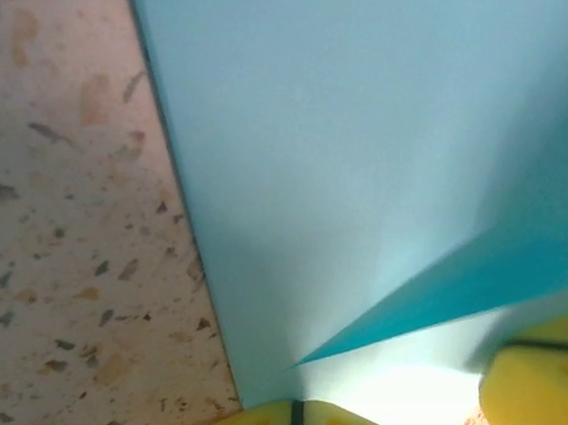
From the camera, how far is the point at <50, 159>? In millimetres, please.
Roughly 52 millimetres
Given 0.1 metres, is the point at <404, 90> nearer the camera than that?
Yes
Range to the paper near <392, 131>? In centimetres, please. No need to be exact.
Roughly 8 centimetres
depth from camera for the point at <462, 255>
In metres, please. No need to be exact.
Roughly 0.10 metres
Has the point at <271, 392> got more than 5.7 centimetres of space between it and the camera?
Yes
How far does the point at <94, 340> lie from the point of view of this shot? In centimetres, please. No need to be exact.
Roughly 6 centimetres
